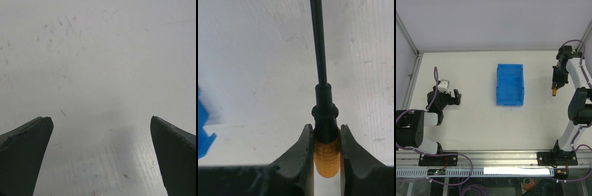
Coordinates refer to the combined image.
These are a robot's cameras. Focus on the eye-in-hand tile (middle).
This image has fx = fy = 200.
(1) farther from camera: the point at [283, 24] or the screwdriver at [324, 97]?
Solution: point at [283, 24]
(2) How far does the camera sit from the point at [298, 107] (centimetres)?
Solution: 27.1
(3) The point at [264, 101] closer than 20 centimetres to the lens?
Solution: no
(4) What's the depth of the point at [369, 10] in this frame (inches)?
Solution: 7.4
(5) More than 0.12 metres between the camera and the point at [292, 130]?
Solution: yes
